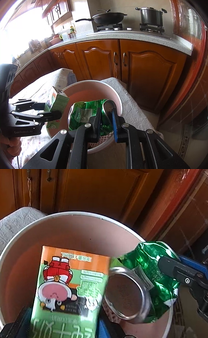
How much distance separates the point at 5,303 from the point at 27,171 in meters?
0.49

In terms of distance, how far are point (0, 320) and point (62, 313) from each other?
0.197ft

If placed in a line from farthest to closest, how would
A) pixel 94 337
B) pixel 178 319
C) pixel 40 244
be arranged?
pixel 178 319, pixel 40 244, pixel 94 337

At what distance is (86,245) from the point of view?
0.25 meters

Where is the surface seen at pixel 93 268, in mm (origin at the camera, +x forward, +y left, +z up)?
(99, 7, -9)

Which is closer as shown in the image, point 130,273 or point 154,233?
point 130,273

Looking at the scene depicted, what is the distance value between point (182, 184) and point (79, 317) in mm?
619

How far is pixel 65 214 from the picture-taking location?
0.660 feet

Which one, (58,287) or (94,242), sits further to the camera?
(94,242)

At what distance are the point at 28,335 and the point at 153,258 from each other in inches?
4.98

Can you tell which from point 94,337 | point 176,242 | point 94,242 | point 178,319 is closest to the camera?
point 94,337

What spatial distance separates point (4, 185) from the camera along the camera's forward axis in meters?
0.48

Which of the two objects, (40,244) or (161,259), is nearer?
(161,259)

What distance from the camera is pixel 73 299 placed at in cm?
9.4

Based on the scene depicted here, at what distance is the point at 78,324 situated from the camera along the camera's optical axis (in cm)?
9.2

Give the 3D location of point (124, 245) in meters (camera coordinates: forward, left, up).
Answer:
(0.240, -0.032, 0.012)

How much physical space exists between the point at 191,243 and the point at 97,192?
403 millimetres

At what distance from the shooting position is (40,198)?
0.58m

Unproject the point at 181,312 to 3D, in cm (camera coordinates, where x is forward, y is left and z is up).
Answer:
(106.6, -63.0, -41.9)

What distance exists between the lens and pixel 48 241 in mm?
215

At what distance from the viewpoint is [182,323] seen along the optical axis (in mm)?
1011

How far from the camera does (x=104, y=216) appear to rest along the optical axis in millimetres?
222

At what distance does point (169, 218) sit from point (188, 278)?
54.8 centimetres
